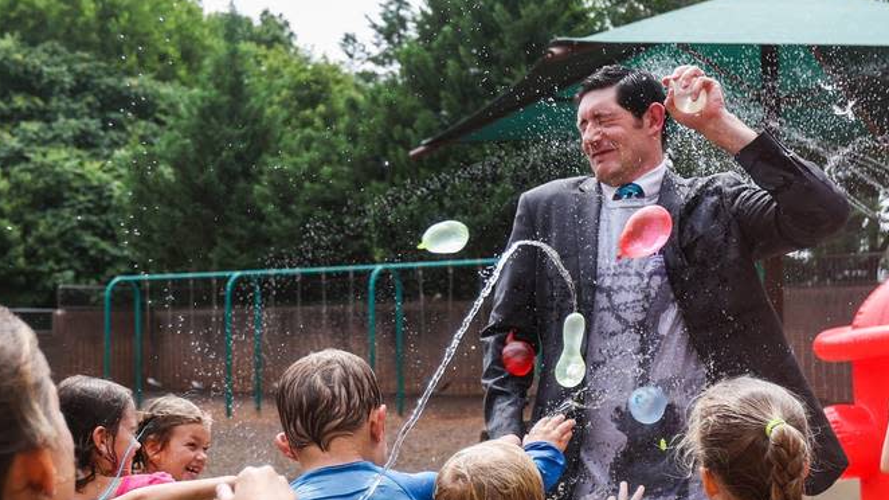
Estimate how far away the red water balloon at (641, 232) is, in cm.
277.5
